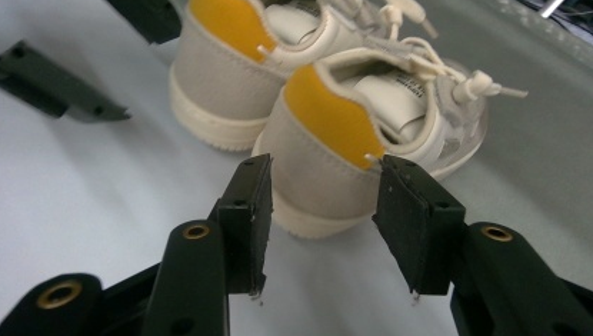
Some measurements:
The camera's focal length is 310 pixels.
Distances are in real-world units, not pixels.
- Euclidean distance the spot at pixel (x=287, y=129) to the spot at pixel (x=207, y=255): 7 cm.
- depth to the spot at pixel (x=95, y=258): 14 cm.
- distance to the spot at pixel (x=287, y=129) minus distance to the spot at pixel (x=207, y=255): 6 cm.
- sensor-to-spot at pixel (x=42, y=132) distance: 16 cm.
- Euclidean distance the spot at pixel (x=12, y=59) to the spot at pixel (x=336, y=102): 10 cm.
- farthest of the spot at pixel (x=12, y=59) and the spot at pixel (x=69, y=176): The spot at pixel (x=69, y=176).
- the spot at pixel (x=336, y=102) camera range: 10 cm.
